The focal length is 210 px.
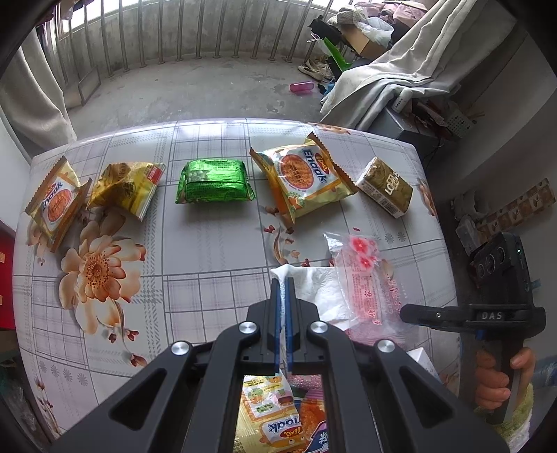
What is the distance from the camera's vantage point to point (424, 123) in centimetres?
61.4

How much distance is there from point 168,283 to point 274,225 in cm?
12.0

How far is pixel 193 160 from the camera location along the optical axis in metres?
0.228

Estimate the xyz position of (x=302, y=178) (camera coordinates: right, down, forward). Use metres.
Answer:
(0.026, -0.060, 0.225)

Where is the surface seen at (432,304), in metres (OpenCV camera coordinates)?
(0.215, 0.098, 0.231)

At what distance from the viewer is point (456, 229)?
41.43 inches

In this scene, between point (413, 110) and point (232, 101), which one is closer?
point (413, 110)

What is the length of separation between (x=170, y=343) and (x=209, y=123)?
0.882 feet

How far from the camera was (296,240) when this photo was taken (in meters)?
0.220

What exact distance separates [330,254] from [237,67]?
5.239 feet

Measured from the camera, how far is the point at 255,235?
212 mm

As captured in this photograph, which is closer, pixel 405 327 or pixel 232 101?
pixel 405 327

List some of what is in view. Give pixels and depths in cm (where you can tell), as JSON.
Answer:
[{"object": "green pack", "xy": [214, 181], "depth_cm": 19.9}, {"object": "gold carton", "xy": [386, 188], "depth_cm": 24.8}, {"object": "white tissue", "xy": [322, 296]}, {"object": "floral tablecloth", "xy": [209, 279], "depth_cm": 18.6}, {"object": "yellow pack", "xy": [125, 188], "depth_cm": 16.6}]

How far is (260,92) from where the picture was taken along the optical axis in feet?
3.545

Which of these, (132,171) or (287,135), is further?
(287,135)

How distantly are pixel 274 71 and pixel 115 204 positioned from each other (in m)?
1.579

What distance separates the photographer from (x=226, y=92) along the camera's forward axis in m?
1.019

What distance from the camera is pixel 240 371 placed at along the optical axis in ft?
0.202
